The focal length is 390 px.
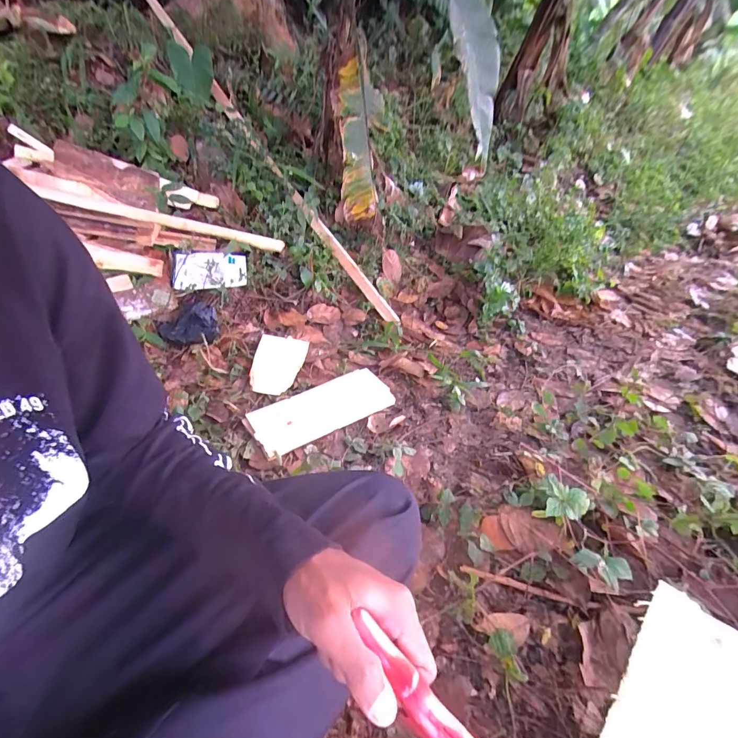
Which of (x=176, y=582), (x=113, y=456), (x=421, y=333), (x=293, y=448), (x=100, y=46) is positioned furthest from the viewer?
(x=100, y=46)

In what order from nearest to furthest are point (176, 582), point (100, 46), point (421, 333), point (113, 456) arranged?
point (113, 456) < point (176, 582) < point (421, 333) < point (100, 46)

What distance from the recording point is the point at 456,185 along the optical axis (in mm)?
1626

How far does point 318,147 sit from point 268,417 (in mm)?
1001

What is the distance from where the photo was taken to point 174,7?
151.4cm

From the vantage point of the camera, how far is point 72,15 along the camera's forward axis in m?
1.348

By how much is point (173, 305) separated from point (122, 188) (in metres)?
0.345

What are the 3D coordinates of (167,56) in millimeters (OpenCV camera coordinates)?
(-701, -1089, 1281)

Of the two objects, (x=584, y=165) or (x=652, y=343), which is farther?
(x=584, y=165)

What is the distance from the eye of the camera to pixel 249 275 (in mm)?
1062

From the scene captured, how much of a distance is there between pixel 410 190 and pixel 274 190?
0.607m

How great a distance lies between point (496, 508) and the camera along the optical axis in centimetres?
66.4

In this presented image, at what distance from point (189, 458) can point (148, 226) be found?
0.843 m

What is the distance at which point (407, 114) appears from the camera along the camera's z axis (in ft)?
6.343

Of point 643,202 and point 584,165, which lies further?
point 584,165

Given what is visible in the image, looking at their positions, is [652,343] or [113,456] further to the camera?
[652,343]

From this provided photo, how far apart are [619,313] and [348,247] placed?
880 millimetres

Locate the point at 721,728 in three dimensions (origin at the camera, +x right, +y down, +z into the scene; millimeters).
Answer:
(329, 336, 387)

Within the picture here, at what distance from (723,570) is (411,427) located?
50.5cm

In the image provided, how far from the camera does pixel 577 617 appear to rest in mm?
554

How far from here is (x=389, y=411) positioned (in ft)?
2.789

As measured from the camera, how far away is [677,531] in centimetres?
62.3

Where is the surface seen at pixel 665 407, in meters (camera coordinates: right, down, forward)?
(0.658, 0.086, 0.894)
